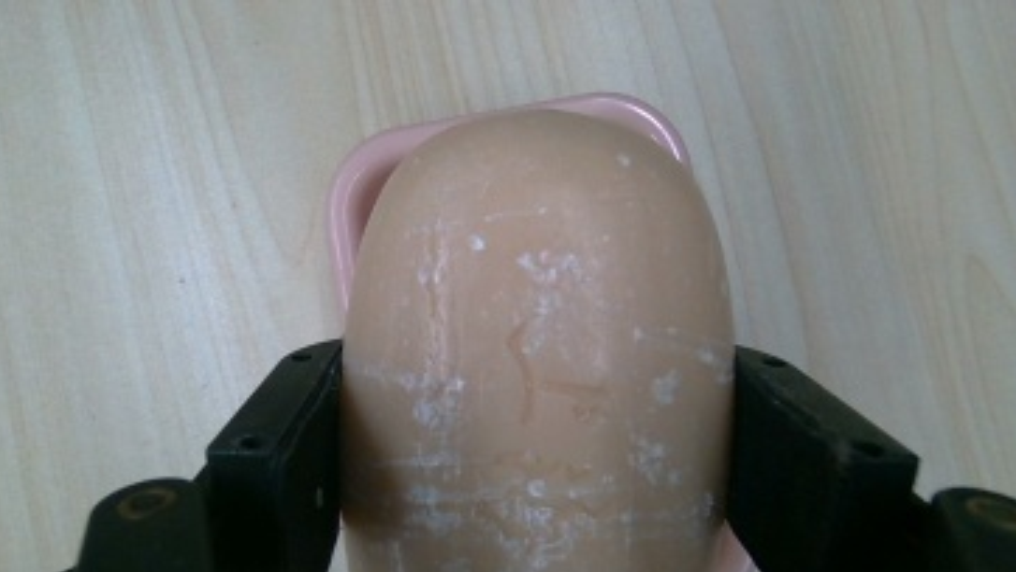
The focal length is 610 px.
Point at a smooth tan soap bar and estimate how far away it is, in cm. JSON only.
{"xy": [537, 402], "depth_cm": 6.9}
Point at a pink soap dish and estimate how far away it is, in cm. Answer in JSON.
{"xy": [371, 161], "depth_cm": 13.9}
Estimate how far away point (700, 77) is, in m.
0.17
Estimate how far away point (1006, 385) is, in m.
0.17
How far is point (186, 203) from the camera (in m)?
0.17
